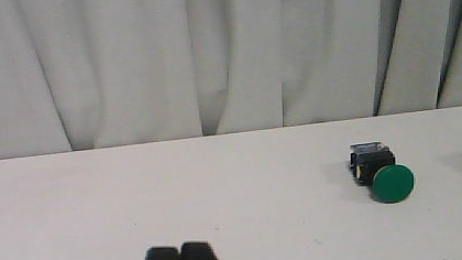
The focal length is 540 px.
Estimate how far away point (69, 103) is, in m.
0.650
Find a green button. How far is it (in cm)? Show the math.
Position in the image: (394, 180)
Edge pixels: (373, 183), (414, 183)
Size in pixels = 414 - 373 = 41 px
True size ≈ 3.6 cm
Distance = focal length × true size / size in pixels = 540 × 3.6 / 41 = 47.4 cm
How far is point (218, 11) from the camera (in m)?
0.612
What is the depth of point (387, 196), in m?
0.508
